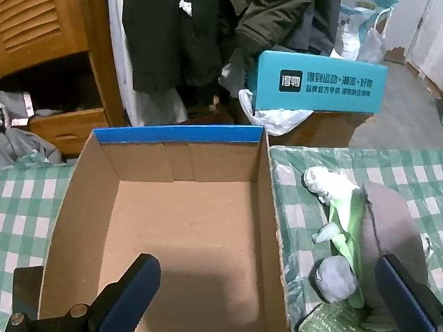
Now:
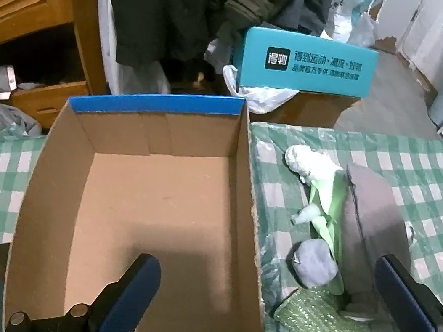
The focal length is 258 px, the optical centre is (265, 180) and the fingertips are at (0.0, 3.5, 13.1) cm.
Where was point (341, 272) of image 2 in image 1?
[361, 286]
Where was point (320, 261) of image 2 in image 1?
[341, 277]
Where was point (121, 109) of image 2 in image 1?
[144, 139]
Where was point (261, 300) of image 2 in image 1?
[287, 315]
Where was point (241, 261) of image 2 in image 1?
[266, 280]
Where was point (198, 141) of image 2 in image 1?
[220, 167]
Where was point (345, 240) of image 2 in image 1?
[363, 256]
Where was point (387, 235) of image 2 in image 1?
[403, 248]
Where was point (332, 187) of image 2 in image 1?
[349, 205]
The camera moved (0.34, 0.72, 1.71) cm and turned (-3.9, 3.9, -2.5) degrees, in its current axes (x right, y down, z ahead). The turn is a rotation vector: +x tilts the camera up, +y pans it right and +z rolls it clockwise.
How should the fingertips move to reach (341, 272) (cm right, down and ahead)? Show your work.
Same point in image 1: (361, 286)
Lens distortion: too large to triangulate
Depth ≈ 28.4 cm
Right of the camera ≈ 9.0 cm
Down from the camera ≈ 10.9 cm
Offset = (right, down, depth) − fingertips = (9.0, 10.9, 28.4) − (0.0, 3.5, 13.1) = (9.0, 7.4, 15.3) cm
If I closed now, would that point be between the fingertips? no
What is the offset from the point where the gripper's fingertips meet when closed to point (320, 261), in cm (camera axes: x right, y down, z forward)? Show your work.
Same point in image 1: (341, 277)
Lens distortion: too large to triangulate
Depth ≈ 26.5 cm
Right of the camera ≈ 5.9 cm
Down from the camera ≈ 8.8 cm
Offset = (right, down, depth) − fingertips = (5.9, 8.8, 26.5) − (0.0, 3.5, 13.1) = (5.9, 5.3, 13.4) cm
If I closed now, would that point be between the fingertips? no
